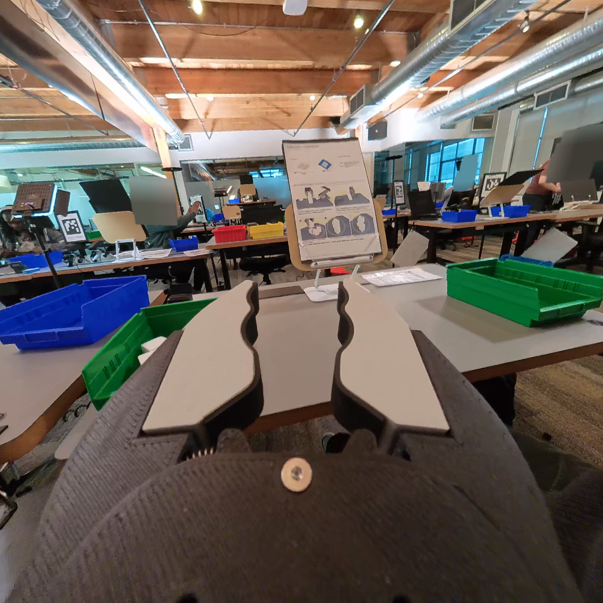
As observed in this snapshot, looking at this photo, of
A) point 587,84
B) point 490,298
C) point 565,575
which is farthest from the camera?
point 587,84

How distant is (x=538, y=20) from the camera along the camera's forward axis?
3571mm

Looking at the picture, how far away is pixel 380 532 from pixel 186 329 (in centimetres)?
8.0

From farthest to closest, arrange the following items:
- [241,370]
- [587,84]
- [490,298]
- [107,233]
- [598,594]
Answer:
[587,84] → [107,233] → [490,298] → [598,594] → [241,370]

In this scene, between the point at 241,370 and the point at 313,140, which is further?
the point at 313,140

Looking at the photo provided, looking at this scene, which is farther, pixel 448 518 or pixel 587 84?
pixel 587 84

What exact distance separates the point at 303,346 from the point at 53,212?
2.072 m

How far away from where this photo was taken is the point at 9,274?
189.7 centimetres

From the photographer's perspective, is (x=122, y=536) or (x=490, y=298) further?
(x=490, y=298)

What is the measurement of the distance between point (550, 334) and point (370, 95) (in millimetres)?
5461

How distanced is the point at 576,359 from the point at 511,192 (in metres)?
1.794

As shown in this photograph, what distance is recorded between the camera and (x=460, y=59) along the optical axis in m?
4.575

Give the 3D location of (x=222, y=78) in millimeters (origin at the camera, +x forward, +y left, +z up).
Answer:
(4731, 1471, 4151)

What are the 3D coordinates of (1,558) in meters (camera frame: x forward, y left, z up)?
(0.364, 0.429, -0.367)

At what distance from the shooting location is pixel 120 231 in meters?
1.974

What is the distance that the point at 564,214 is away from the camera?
108.17 inches

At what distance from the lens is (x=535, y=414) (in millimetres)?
1232

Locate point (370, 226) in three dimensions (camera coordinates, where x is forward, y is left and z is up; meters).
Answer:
(0.879, -0.236, 0.258)

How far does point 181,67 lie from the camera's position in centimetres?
454.4

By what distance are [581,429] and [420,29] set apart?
5659 mm

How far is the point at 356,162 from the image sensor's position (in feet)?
3.014

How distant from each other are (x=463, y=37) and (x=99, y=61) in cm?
399.6

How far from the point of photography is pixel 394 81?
155.63 inches
